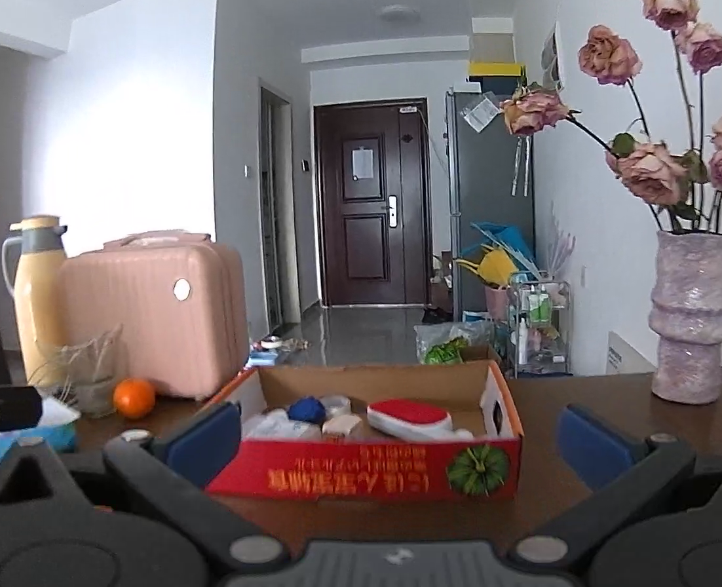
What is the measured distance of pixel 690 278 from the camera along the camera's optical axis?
0.542 metres

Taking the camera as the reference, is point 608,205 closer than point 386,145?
Yes

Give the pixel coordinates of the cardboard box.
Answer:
[373,467]

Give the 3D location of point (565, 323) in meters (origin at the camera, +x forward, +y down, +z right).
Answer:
(2.152, 0.142, 0.956)

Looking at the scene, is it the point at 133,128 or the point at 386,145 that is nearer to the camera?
the point at 133,128

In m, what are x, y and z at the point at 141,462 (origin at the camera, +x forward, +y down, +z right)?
(0.077, 0.030, -0.039)

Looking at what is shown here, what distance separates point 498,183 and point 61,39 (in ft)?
11.578

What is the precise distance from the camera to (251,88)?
347.8cm

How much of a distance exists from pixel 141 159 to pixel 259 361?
5.207ft

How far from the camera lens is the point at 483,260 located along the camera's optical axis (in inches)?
113.01

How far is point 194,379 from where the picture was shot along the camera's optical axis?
71.2 centimetres

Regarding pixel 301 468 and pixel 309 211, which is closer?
pixel 301 468

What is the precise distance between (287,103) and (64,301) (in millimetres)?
3982

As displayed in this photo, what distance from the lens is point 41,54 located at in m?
2.885

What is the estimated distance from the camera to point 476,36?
353.7 centimetres

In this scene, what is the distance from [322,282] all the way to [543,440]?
4.791m

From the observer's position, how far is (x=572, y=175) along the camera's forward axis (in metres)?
2.036

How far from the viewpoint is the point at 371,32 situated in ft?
13.733
